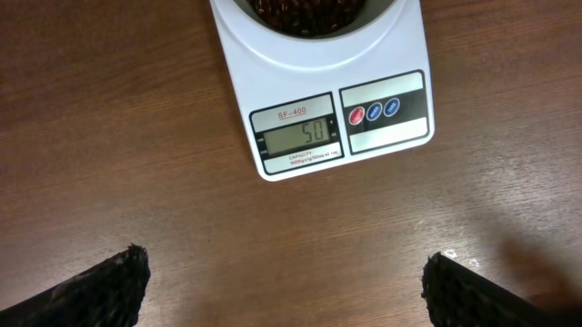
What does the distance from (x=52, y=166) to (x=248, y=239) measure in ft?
0.617

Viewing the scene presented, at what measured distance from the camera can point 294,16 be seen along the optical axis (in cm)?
19.9

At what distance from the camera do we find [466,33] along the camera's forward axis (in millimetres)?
248

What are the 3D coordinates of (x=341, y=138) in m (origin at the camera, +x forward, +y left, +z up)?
(0.245, -0.041, 0.021)

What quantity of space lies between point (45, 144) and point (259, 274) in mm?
226

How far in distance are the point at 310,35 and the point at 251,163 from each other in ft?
0.387

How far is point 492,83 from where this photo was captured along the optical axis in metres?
0.256

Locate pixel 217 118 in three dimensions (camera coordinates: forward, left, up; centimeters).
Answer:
(25.7, 6.4, 4.0)

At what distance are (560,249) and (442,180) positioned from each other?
14.3 cm

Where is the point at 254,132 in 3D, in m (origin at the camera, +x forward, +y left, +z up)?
(0.240, 0.030, 0.026)

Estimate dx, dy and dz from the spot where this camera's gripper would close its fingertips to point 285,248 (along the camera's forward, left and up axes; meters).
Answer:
(0.186, 0.005, -0.047)

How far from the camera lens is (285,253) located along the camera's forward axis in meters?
0.282

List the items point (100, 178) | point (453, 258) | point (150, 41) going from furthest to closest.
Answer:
point (453, 258) → point (100, 178) → point (150, 41)

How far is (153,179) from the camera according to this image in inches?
10.47

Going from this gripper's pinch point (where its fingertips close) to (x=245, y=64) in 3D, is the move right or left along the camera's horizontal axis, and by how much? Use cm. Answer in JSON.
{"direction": "left", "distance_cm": 3.4}

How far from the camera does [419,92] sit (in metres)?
0.236

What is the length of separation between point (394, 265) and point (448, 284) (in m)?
0.218

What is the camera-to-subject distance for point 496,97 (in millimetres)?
258

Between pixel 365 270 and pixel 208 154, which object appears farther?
pixel 365 270

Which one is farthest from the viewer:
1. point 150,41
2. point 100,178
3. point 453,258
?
point 453,258

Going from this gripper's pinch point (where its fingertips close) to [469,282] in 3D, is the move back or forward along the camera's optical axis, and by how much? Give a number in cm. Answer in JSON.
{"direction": "back", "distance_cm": 1.9}

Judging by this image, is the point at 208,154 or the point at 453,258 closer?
the point at 208,154

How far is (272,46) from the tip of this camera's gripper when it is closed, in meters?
0.167

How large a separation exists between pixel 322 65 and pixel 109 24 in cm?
17.9

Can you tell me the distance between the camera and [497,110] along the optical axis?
0.260 metres

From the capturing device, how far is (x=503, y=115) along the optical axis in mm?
261
